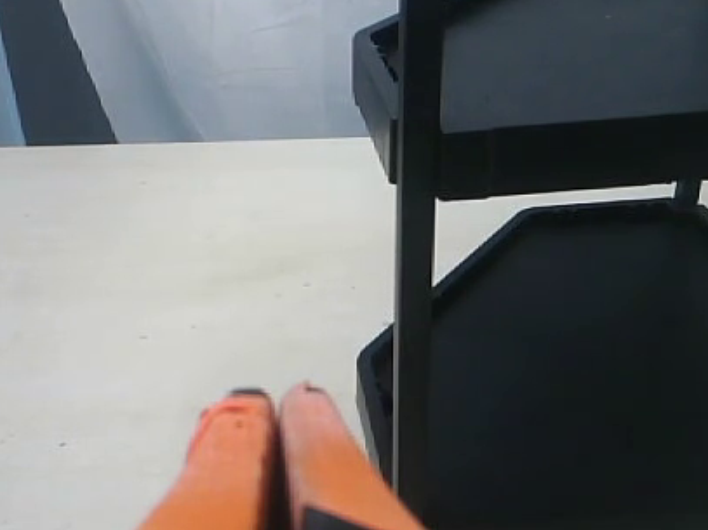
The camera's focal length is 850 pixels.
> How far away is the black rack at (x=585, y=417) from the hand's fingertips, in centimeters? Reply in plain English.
My estimate: 31.0 centimetres.
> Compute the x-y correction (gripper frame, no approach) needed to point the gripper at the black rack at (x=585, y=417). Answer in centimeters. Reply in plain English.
The gripper should go 14.1 centimetres to the right and 14.8 centimetres down.
